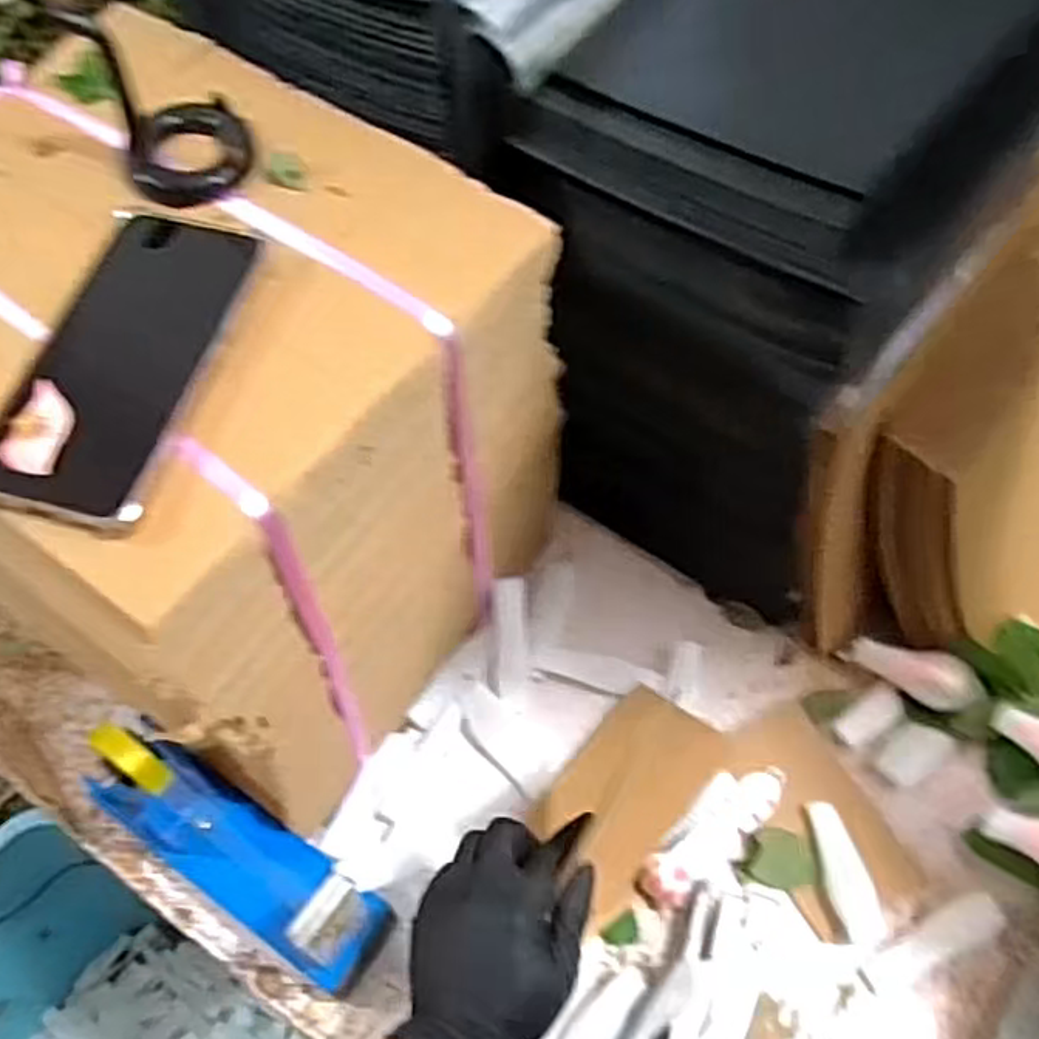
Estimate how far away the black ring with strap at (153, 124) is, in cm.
47.0
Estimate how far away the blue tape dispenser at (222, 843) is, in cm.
56.2
